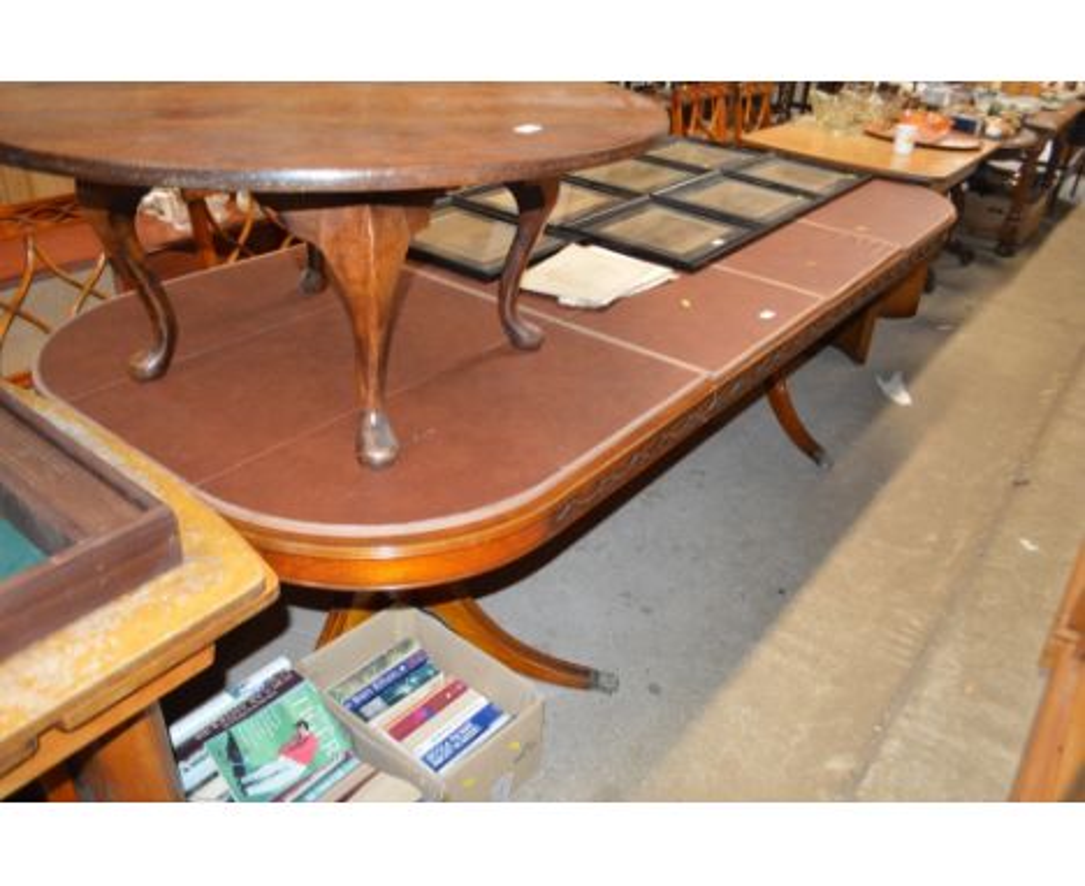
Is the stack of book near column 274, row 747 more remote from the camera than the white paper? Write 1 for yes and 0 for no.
0
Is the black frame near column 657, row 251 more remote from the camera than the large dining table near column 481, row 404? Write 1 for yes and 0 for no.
1
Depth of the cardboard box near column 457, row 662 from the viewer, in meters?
The cardboard box near column 457, row 662 sits about 2.46 meters away.
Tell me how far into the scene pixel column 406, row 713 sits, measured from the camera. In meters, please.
Approximately 2.35 meters.
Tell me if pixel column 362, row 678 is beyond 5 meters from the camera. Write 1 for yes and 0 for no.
0
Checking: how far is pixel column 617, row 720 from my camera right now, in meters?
It's 2.59 meters away.
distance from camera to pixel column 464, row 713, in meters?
Estimated at 2.36 meters.
